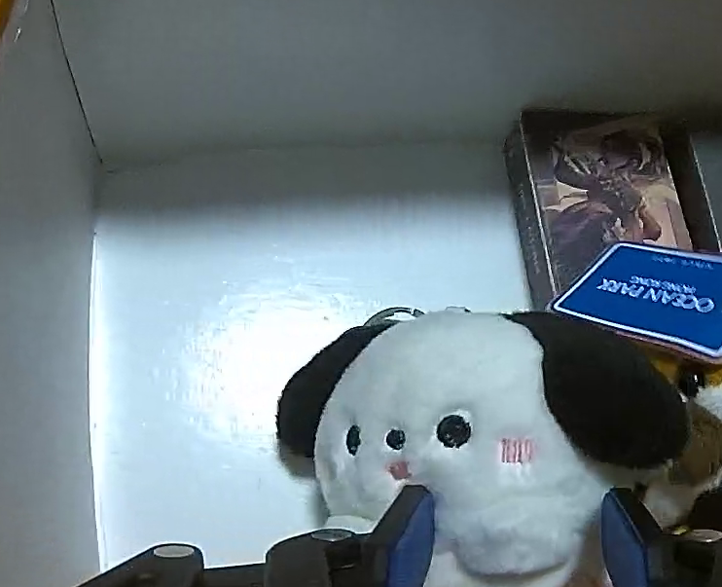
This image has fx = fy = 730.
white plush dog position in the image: <485, 444>
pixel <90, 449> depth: 203 mm
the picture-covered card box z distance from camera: 235 mm
